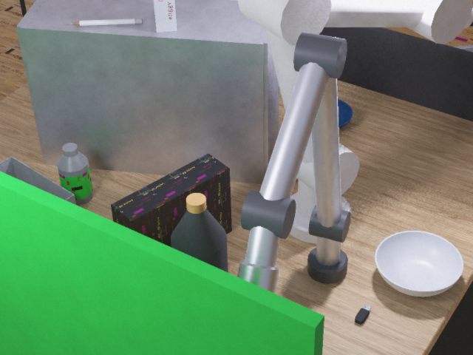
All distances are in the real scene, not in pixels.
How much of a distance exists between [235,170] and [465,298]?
2.780 feet

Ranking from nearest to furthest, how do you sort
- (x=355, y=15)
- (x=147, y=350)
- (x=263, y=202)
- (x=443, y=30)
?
(x=147, y=350) → (x=263, y=202) → (x=355, y=15) → (x=443, y=30)

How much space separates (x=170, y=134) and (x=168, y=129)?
0.043 ft

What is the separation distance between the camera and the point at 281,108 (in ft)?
6.740

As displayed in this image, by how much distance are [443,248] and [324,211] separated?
0.908 feet

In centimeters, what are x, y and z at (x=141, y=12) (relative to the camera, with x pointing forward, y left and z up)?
(173.4, 18.9, 32.9)

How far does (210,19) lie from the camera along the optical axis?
1.703 meters

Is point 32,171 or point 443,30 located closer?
point 443,30

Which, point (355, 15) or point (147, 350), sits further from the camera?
point (355, 15)

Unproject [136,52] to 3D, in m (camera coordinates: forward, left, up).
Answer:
(1.684, 0.194, 0.241)

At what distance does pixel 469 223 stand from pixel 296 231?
0.347m

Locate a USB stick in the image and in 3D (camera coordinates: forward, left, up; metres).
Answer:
(362, 314), at (1.526, -0.221, -0.241)

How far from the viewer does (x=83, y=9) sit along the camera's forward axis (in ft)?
5.740

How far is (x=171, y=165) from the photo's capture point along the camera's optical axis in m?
1.844

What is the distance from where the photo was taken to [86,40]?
1.686 m

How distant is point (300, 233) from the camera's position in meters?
1.678

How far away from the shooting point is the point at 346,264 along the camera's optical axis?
5.235 ft

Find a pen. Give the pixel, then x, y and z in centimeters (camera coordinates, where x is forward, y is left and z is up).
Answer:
[109,22], at (168.9, 24.7, 30.1)

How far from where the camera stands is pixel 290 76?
1.441 m
